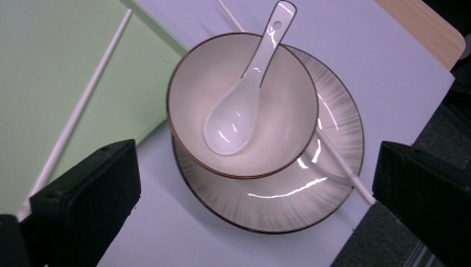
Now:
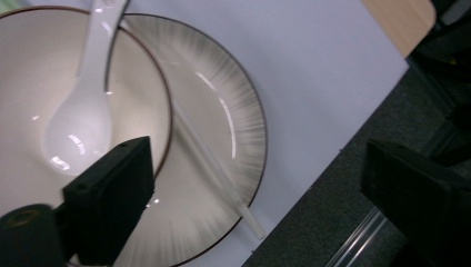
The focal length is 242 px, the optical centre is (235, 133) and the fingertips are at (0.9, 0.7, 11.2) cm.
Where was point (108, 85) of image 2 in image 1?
[263, 83]
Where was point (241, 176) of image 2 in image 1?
[345, 158]
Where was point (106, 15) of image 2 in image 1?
[275, 35]
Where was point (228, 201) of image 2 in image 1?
[340, 177]
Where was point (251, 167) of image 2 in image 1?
[353, 151]
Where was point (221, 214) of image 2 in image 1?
[333, 189]
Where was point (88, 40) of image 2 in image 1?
[259, 52]
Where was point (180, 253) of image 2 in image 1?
[306, 218]
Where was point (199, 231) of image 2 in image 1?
[316, 203]
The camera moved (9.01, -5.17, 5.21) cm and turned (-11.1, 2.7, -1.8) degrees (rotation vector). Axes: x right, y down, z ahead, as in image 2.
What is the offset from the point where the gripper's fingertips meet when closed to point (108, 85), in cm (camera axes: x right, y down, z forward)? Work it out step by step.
Match in image 1: (263, 83)
Lens distortion: small
Without the rotation = (263, 83) rotated by (11.1, -2.7, 1.8) degrees = (255, 33)
Disparity in x = 255 - 108 = 147 px
Pixels from centre = 255 - 235 = 20 px
Depth = (focal length * move right - pixels from centre * move ahead) / disparity = (242 * 9.01 - 20 * 5.21) / 147 = (2180.42 - 104.2) / 147 = 2076.22 / 147 = 14.1 cm
Right of the camera = (x - centre x) * depth / focal length = (108 - 235) * 14.1 / 242 = -7.4 cm
Down from the camera = (y - centre y) * depth / focal length = (85 - 133) * 14.1 / 242 = -2.8 cm
From the fingertips = (right, down, depth) - fingertips = (-7.4, -2.8, 14.1) - (0.9, 0.7, 11.2) = (-8.3, -3.5, 2.9) cm
Between the fingers? no
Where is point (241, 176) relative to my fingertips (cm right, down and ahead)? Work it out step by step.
Match in image 1: (345, 158)
Lens distortion: small
Without the rotation = (345, 158) rotated by (11.1, -2.7, 1.8) degrees = (331, 114)
Disparity in x = 331 - 241 = 90 px
Pixels from centre = 331 - 235 = 96 px
Depth = (focal length * move right - pixels from centre * move ahead) / disparity = (242 * 9.01 - 96 * 5.21) / 90 = (2180.42 - 500.16) / 90 = 1680.26 / 90 = 18.7 cm
Right of the camera = (x - centre x) * depth / focal length = (241 - 235) * 18.7 / 242 = 0.5 cm
Down from the camera = (y - centre y) * depth / focal length = (176 - 133) * 18.7 / 242 = 3.3 cm
From the fingertips = (right, down, depth) - fingertips = (0.5, 3.3, 18.7) - (0.9, 0.7, 11.2) = (-0.4, 2.6, 7.5) cm
Between the fingers? no
